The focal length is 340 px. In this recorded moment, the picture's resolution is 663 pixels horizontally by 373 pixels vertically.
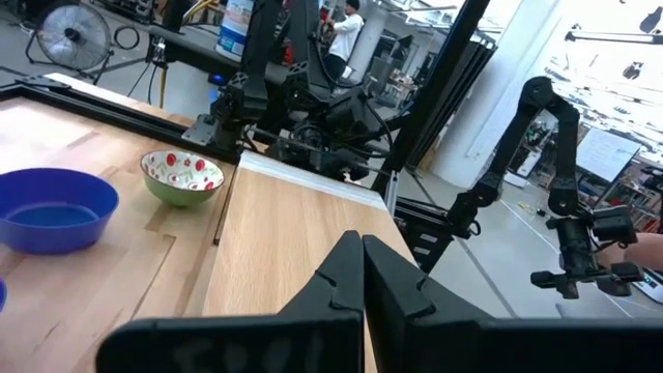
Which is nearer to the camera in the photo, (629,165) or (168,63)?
(168,63)

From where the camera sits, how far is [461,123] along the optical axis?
412.7 cm

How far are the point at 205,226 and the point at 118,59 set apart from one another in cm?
380.6

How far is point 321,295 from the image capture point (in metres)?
0.066

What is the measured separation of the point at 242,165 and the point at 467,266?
2801mm

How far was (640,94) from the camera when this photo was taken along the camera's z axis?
13.449ft

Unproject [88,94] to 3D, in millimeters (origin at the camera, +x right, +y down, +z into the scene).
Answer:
(-509, -197, 688)

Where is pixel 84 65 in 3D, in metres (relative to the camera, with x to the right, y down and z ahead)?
(-2.221, -1.104, 2.950)

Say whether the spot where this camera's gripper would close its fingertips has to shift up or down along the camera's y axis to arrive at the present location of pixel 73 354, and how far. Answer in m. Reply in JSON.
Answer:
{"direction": "down", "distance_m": 0.121}

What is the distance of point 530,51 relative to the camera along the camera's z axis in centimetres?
363.3

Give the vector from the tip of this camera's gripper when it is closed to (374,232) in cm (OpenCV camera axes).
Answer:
(3.4, 2.8, 26.0)

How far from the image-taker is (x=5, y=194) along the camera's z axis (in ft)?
1.206

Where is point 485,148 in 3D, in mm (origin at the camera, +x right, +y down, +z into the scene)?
(1828, -500, 4048)

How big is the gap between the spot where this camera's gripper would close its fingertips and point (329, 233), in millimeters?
222

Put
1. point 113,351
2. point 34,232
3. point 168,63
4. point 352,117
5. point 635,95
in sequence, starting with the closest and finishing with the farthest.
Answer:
1. point 113,351
2. point 34,232
3. point 352,117
4. point 168,63
5. point 635,95

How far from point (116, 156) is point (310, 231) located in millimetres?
432

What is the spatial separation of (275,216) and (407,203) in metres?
0.610

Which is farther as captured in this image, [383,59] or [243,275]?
[383,59]

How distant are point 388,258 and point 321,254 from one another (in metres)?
0.214

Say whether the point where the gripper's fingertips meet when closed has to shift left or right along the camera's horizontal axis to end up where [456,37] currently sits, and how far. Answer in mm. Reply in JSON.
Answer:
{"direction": "right", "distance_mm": 221}

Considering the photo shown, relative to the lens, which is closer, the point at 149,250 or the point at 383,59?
the point at 149,250

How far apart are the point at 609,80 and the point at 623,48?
37.7 centimetres

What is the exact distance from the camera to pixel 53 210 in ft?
1.330

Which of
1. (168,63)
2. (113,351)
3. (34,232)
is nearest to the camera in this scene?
(113,351)

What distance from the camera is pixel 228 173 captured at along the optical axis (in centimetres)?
66.8

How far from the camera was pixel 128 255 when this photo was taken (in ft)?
1.302

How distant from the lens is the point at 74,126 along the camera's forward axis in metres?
0.589
